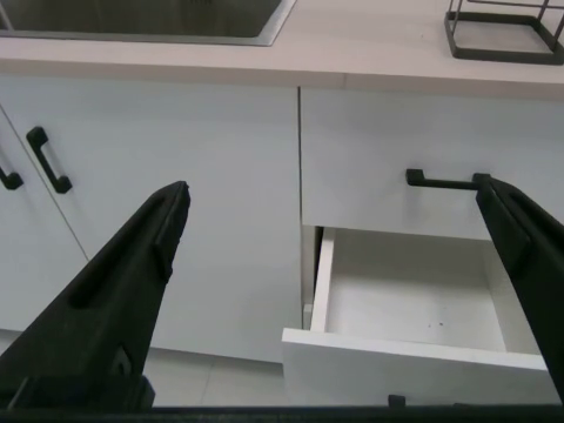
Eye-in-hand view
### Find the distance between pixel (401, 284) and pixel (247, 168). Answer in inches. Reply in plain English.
In the real scene, pixel (401, 284) and pixel (247, 168) are separated by 14.1 inches, point to point.

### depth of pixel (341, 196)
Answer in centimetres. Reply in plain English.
Pixel (341, 196) appears at a camera distance of 50.4 centimetres.

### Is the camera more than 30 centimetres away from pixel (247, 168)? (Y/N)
Y

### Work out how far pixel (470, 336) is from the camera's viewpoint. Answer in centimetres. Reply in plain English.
From the lens, pixel (470, 336) is about 59.8 centimetres away.

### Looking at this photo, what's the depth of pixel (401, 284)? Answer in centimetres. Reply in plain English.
In this image, the depth of pixel (401, 284) is roughly 66.8 centimetres.

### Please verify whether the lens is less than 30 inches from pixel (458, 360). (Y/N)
Y

